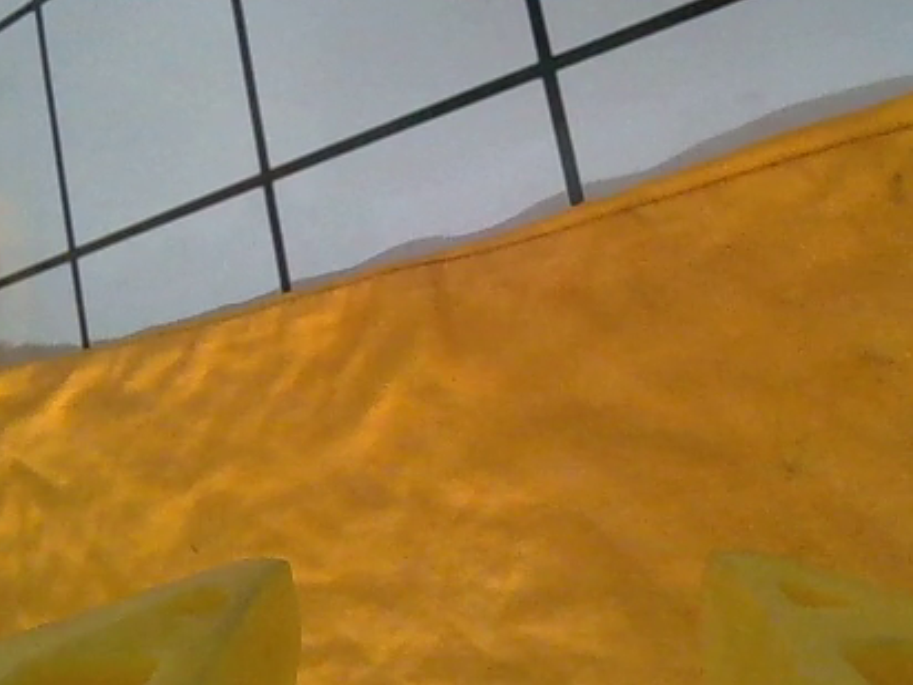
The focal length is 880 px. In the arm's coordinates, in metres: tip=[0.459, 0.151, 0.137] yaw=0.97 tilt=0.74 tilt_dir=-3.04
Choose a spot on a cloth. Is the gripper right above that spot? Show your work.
Cloth: pixel (657, 446)
Where the gripper would land: (765, 463)
Error right in the picture ~ -0.025 m
Error up in the picture ~ 0.003 m
Picture right, in the arm's axes = (cos(yaw), sin(yaw)) = (cos(0.97), sin(0.97)) = (0.565, 0.825)
Picture up, in the arm's axes = (-sin(yaw), cos(yaw)) = (-0.825, 0.565)
Move = error right * picture right + error up * picture up = -0.025 * (0.565, 0.825) + 0.003 * (-0.825, 0.565) = (-0.017, -0.019) m
Goal = tip + move = (0.459, 0.151) + (-0.017, -0.019) = (0.442, 0.132) m
Length of the move = sqrt((-0.017)**2 + (-0.019)**2) = 0.025 m
Lined up (within 0.02 m)? 0.025 >= 0.02, so no
